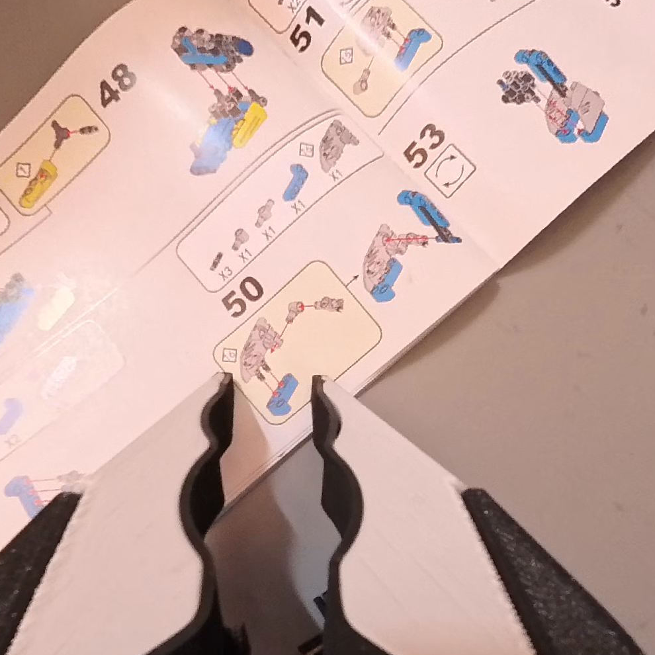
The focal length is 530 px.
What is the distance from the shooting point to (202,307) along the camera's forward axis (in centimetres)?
15.5

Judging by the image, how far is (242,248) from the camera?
0.517ft

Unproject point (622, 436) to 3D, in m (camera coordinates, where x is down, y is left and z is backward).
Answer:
(0.035, -0.087, -0.164)

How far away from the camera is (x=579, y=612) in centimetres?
7.0

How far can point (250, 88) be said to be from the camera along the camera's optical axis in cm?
16.9

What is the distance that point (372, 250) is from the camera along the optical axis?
15.9 centimetres

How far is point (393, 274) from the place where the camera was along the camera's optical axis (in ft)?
0.518

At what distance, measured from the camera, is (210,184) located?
16.0 cm

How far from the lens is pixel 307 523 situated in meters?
0.143

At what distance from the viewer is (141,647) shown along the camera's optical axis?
0.194 ft

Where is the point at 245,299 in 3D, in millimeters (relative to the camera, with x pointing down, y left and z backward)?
(-6, 25, -157)
